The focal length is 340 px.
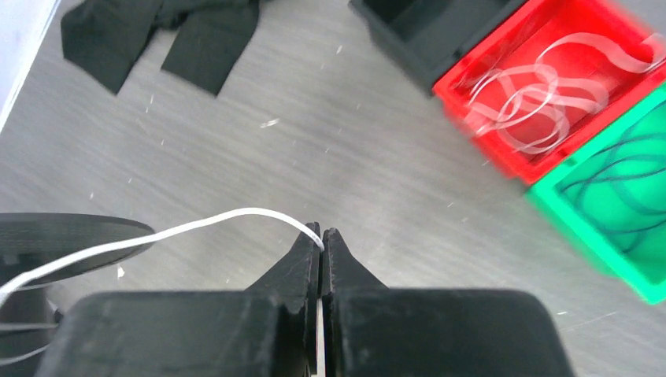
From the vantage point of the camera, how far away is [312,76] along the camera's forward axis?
0.422m

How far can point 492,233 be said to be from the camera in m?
0.358

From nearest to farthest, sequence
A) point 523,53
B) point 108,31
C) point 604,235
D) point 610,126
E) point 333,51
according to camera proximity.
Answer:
1. point 610,126
2. point 604,235
3. point 523,53
4. point 333,51
5. point 108,31

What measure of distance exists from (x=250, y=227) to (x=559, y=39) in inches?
15.66

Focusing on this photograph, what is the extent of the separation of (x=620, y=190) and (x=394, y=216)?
218 millimetres

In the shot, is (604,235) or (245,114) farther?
(245,114)

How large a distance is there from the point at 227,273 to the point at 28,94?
0.452 metres

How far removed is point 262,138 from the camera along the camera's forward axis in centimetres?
43.0

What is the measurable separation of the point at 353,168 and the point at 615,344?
12.19 inches

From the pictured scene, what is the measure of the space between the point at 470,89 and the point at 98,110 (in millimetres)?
511

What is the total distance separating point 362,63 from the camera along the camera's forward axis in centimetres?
40.8

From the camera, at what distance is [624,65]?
0.320 meters

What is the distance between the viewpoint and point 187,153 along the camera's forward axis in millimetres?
454

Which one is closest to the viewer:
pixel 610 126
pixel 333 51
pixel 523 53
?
pixel 610 126

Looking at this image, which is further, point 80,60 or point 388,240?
point 80,60

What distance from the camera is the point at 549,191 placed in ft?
0.909

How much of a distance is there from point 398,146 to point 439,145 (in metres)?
0.045

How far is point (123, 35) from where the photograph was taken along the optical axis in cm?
47.8

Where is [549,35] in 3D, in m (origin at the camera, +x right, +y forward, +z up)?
(0.224, 0.354, 0.158)

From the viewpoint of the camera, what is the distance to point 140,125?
47.7 cm

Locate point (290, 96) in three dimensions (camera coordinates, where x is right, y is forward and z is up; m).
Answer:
(-0.053, 0.426, 0.115)

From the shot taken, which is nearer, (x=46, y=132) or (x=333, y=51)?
(x=333, y=51)

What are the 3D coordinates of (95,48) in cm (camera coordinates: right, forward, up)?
(-34.7, 49.1, 20.5)
